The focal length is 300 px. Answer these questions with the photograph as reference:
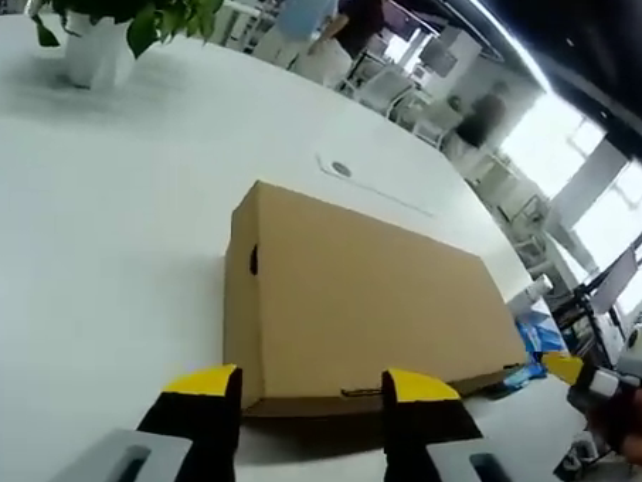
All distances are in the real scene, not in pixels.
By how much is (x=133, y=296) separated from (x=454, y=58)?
3961 mm

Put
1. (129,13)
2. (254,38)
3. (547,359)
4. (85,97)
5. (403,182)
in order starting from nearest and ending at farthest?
1. (547,359)
2. (129,13)
3. (85,97)
4. (403,182)
5. (254,38)

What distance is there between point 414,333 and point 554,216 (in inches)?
114.48

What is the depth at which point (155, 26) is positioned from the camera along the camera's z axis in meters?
0.26

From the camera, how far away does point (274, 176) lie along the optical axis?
1.336 feet

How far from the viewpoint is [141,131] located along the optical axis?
326mm

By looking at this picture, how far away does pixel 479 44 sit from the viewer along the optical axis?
420.0 cm

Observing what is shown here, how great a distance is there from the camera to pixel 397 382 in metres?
0.10

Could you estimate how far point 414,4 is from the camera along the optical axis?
174.69 inches

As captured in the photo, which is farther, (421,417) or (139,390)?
(139,390)

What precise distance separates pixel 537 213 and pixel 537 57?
253.6cm

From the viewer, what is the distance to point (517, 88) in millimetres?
4014

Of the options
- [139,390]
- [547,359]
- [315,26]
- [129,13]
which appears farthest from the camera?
[315,26]

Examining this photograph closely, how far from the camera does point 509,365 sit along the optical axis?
0.722 ft

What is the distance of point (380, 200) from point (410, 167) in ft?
0.98

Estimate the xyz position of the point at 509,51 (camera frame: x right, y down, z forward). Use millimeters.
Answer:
(3364, -3287, 3689)

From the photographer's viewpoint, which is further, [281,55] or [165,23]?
[281,55]

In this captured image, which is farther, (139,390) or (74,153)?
(74,153)

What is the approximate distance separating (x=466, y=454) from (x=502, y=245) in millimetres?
883

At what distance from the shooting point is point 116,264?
0.21 metres

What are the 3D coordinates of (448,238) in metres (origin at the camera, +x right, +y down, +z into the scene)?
(0.262, -0.003, 0.576)

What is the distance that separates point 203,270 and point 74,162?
0.20 m

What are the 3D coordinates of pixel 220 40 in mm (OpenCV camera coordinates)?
(-988, -1985, 2351)
